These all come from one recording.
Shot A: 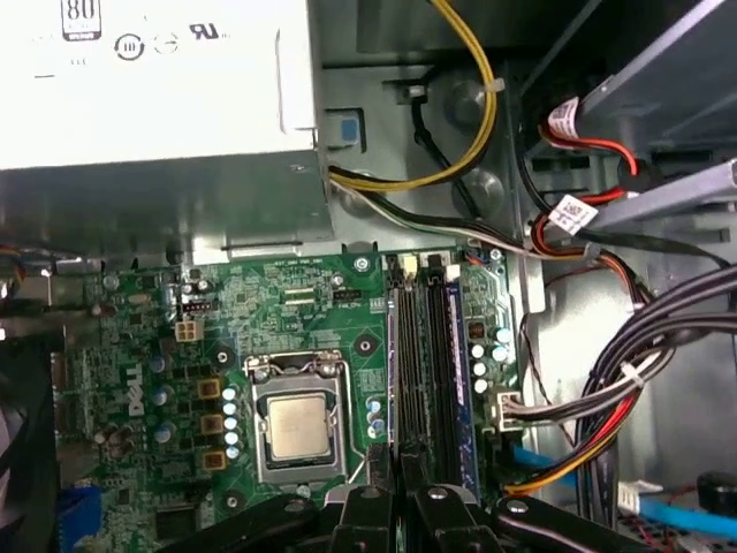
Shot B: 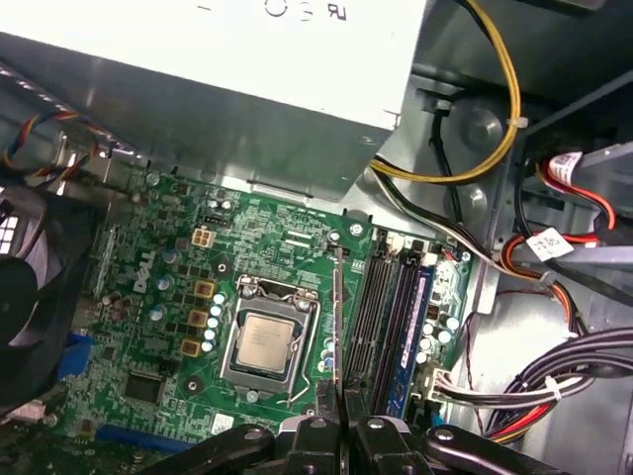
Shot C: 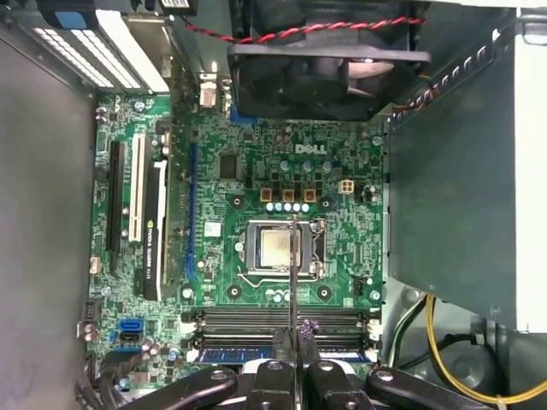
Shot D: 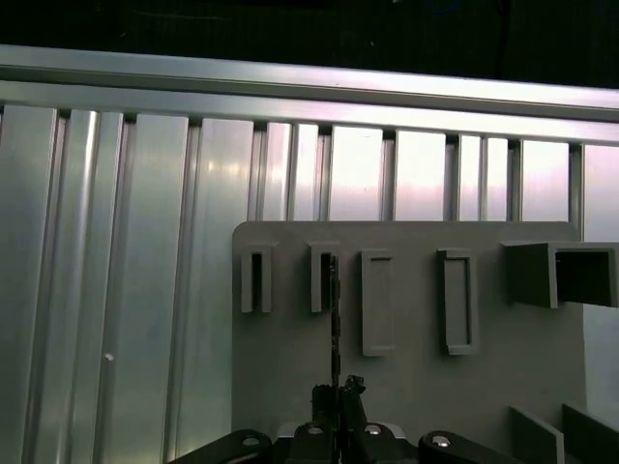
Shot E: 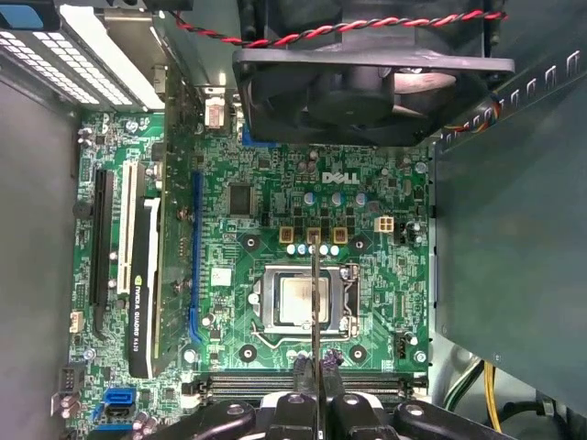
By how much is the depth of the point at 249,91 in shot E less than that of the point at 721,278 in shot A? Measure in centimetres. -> 2.6 cm
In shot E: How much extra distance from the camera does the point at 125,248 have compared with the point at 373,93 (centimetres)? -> about 8.9 cm
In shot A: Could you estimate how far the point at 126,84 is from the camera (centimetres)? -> about 10.3 cm
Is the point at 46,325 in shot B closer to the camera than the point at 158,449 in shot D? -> yes
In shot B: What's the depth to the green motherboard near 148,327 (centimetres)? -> about 24.2 cm
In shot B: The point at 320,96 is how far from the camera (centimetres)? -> about 10.9 cm
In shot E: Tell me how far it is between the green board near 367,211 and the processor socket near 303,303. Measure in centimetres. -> about 7.8 cm
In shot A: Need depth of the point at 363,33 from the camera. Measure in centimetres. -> about 23.2 cm
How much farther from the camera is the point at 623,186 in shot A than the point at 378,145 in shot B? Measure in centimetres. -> 5.3 cm
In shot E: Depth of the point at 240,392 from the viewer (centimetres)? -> about 24.1 cm
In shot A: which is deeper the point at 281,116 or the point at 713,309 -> the point at 713,309
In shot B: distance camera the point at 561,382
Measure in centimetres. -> about 19.9 cm
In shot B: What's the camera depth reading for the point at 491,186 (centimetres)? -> about 26.8 cm
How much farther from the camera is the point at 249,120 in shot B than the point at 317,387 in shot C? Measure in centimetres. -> 3.4 cm
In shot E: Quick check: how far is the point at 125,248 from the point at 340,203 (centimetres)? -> about 14.5 cm
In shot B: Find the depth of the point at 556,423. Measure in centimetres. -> about 26.9 cm
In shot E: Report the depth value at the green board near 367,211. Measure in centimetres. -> about 25.5 cm
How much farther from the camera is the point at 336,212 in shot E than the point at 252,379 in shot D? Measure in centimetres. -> 3.6 cm
